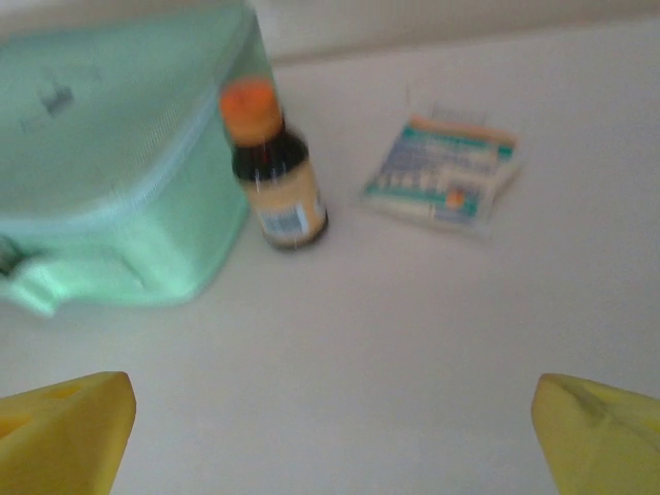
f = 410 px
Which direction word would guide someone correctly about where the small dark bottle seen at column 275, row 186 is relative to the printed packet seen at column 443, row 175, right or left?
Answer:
left
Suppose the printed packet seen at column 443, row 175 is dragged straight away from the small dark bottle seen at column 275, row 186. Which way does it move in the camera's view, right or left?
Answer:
right
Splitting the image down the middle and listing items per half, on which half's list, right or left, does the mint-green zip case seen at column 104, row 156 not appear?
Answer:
right
